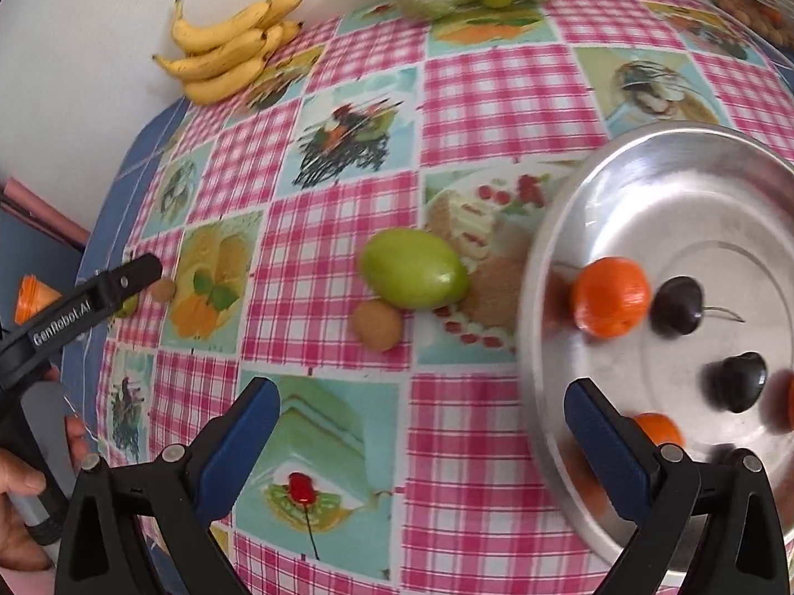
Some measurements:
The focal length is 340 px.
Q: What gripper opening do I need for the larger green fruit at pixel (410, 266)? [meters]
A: approx. 0.05 m
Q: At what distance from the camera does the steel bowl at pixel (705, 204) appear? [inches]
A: approx. 6 in
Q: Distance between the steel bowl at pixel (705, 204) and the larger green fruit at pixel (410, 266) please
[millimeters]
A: approx. 179 mm
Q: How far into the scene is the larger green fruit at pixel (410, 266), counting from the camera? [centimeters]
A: approx. 16 cm
